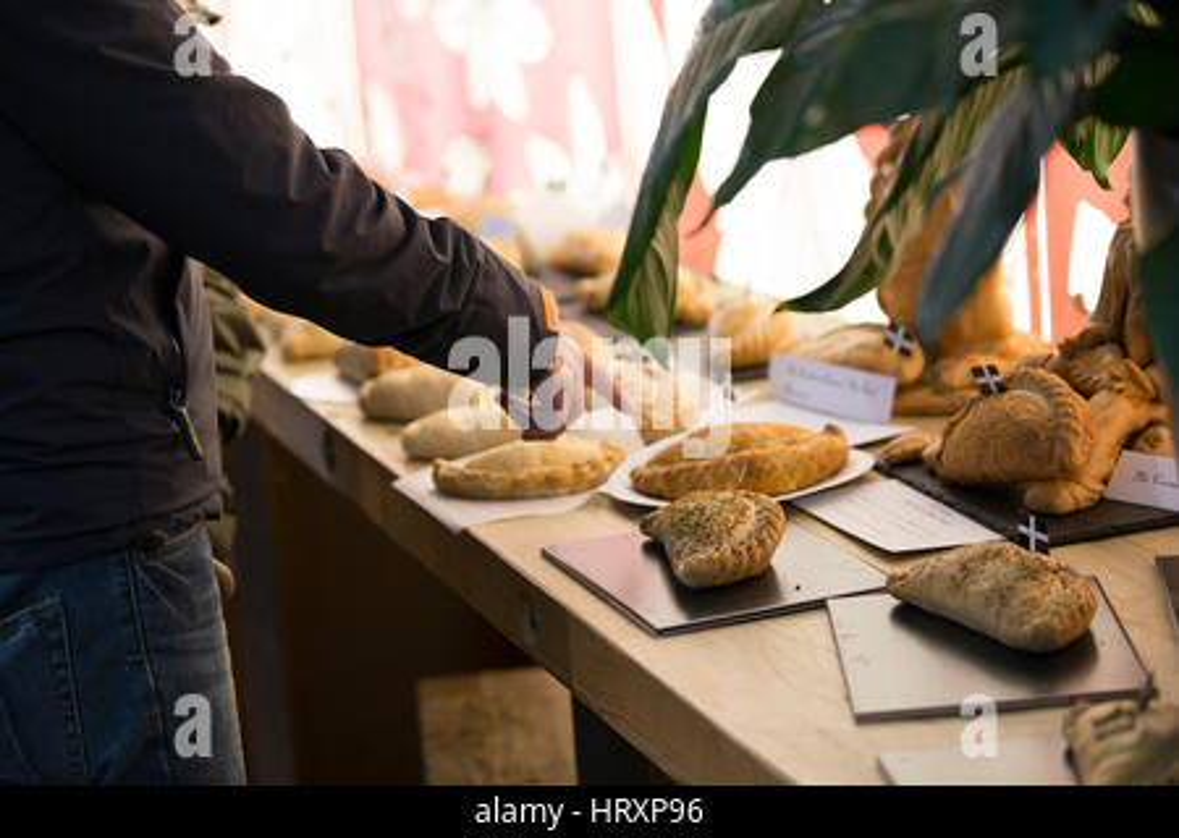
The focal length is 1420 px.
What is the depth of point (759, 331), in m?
1.947
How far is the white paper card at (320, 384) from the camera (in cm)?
203.2
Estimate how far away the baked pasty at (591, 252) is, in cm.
257.2
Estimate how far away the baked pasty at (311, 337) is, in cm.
223.6
